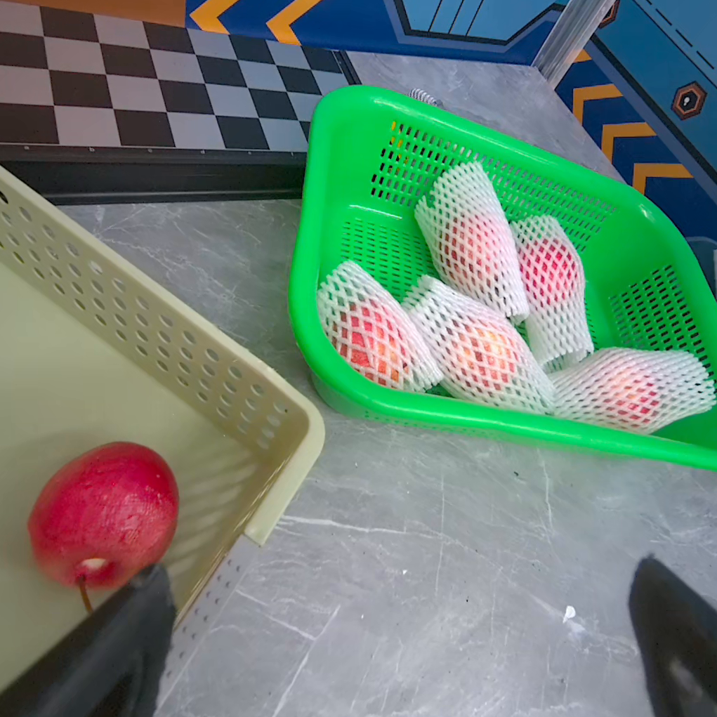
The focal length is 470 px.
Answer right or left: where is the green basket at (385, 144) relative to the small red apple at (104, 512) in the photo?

right

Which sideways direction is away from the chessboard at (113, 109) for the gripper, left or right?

right

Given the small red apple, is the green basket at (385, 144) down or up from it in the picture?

up

